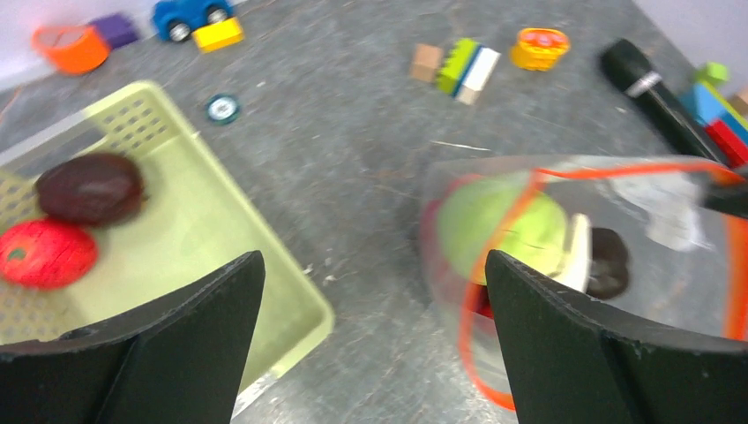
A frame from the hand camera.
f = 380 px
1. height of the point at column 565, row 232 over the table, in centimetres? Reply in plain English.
Relative to the table, the height of the point at column 565, row 232 is 14.1 centimetres.
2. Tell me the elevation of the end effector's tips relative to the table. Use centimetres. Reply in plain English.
The fingertips are 25.7 centimetres off the table.
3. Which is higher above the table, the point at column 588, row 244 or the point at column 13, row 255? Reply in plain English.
The one that's higher is the point at column 588, row 244.
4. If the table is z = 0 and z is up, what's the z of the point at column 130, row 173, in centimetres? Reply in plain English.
Relative to the table, the height of the point at column 130, row 173 is 6.3 centimetres.
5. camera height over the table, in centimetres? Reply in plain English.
The camera is 40.5 centimetres above the table.
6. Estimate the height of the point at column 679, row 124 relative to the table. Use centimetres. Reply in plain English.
Measured up from the table, the point at column 679, row 124 is at 2.8 centimetres.
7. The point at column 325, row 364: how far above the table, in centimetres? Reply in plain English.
The point at column 325, row 364 is 0.0 centimetres above the table.
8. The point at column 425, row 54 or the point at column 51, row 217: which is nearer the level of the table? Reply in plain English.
Of the point at column 425, row 54 and the point at column 51, row 217, the point at column 425, row 54 is lower.
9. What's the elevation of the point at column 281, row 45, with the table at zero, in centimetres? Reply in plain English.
Relative to the table, the height of the point at column 281, row 45 is 0.0 centimetres.
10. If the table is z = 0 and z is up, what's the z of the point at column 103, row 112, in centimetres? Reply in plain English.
Measured up from the table, the point at column 103, row 112 is at 7.8 centimetres.
